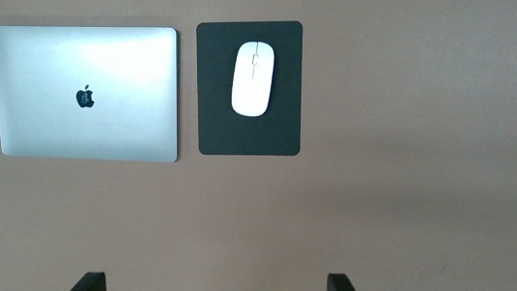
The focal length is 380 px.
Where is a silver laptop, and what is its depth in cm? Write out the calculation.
Pixel: (85, 93)
Endpoints: (83, 158), (85, 27)
Size in the image = √((85 - 83)² + (158 - 27)²) = 131 px
Physical size ≈ 21.1 cm
Distance from the camera = focal length × physical size / size in the image = 380 × 21.1 / 131 = 61.2 cm
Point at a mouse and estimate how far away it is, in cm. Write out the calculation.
Pixel: (252, 76)
Endpoints: (248, 116), (257, 41)
Size in the image = √((257 - 248)² + (116 - 41)²) = 76 px
Physical size ≈ 11.5 cm
Distance from the camera = focal length × physical size / size in the image = 380 × 11.5 / 76 = 57.5 cm
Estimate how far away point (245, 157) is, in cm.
61.1
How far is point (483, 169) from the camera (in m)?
0.590
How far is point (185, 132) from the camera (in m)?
0.610
